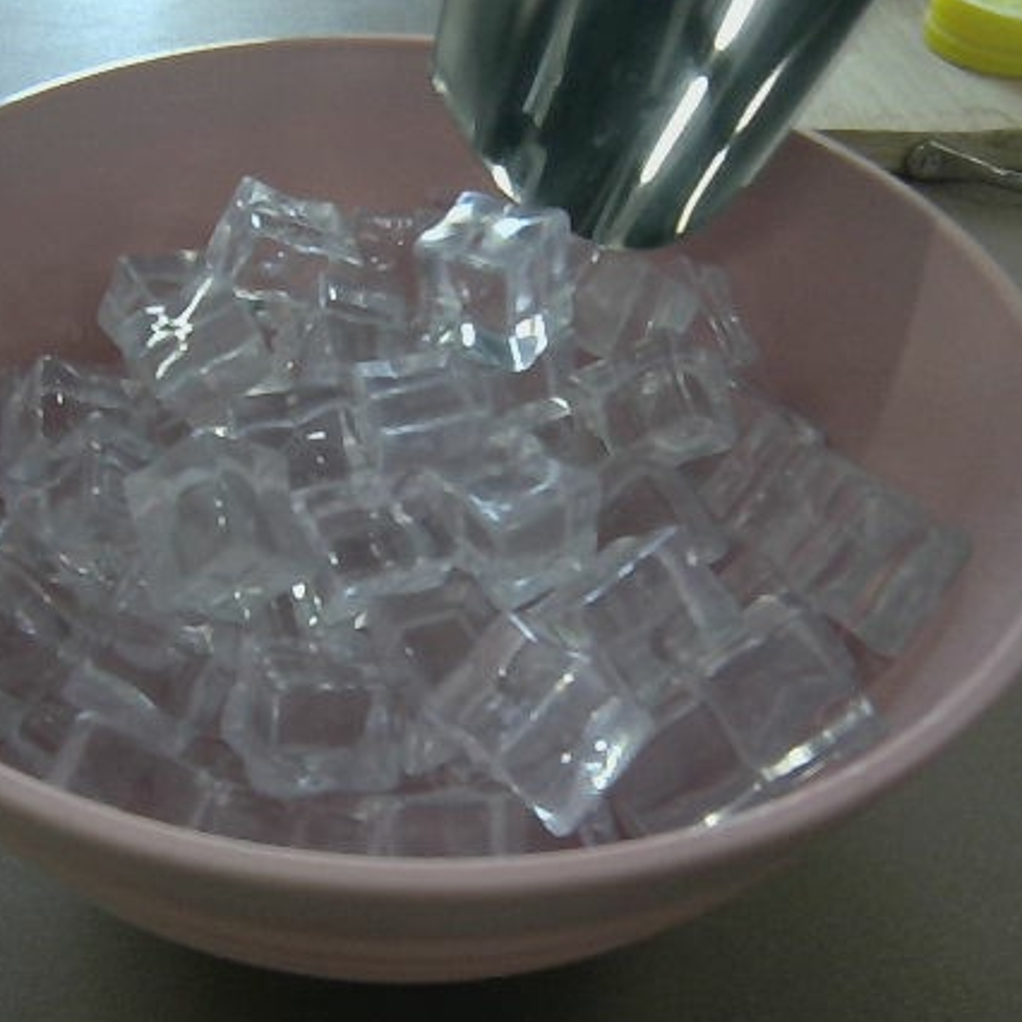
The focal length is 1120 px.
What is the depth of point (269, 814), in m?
0.165
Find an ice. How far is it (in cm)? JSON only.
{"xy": [497, 286], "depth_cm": 20.6}
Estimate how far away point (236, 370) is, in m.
0.207
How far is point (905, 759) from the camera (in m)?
0.117
